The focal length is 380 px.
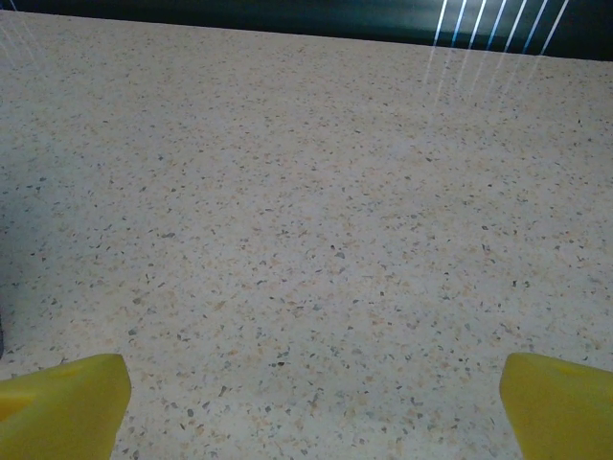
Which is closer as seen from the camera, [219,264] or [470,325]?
[470,325]

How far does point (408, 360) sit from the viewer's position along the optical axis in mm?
174

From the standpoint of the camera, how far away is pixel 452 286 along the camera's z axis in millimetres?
199

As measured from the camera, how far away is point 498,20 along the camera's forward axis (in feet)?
1.230

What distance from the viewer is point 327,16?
0.402 meters

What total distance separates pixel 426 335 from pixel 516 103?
0.238 metres

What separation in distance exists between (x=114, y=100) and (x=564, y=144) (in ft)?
1.184

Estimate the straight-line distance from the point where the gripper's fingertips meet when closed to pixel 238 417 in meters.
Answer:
0.084

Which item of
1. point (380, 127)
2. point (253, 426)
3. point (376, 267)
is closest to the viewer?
point (253, 426)

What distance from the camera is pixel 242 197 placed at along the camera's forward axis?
0.241 meters

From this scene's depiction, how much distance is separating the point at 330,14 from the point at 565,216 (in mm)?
312

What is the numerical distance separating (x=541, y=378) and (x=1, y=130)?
370 millimetres

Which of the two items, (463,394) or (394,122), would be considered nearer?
(463,394)

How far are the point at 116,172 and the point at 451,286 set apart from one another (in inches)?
8.96

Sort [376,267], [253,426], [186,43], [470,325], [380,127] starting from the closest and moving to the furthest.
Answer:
[253,426]
[470,325]
[376,267]
[380,127]
[186,43]

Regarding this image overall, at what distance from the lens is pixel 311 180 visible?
251mm

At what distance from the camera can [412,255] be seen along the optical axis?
212 millimetres

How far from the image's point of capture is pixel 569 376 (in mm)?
76

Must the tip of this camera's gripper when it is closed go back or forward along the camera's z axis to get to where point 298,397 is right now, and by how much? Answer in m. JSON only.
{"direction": "forward", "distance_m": 0.071}

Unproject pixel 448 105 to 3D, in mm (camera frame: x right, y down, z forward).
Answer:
(117, -106, 310)

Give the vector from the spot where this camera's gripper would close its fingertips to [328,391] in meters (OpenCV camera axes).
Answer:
(0.007, 0.035, 0.072)

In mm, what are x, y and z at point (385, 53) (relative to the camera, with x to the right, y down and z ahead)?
(77, -179, 369)

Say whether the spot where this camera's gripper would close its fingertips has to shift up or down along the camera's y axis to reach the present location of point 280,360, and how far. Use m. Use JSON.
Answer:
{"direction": "down", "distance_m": 0.024}

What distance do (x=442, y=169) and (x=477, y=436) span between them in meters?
0.168

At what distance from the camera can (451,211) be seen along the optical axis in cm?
23.4

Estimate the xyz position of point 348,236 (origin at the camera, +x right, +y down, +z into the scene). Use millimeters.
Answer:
(24, 1, 221)

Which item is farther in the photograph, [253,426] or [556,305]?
[556,305]
